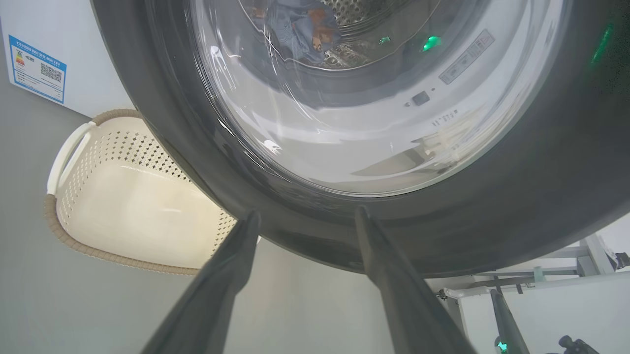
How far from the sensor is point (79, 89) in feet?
1.047

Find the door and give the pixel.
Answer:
[541,187]

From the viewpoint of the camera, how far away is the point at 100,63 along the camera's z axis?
0.951 feet

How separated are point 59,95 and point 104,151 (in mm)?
96

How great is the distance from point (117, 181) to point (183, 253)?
162mm

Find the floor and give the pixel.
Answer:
[74, 305]

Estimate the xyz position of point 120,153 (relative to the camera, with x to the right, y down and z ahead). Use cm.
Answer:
(-31.4, -2.7, 37.7)

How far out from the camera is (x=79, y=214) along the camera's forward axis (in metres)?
0.339

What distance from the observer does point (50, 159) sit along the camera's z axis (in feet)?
1.131

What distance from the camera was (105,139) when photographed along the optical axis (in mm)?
332

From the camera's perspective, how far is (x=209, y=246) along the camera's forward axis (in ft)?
1.465

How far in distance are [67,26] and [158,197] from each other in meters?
0.271

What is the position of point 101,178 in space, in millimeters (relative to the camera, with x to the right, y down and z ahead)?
(-338, 13, 367)

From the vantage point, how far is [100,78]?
0.310 m

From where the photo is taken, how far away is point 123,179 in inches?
15.30

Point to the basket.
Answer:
[99,147]
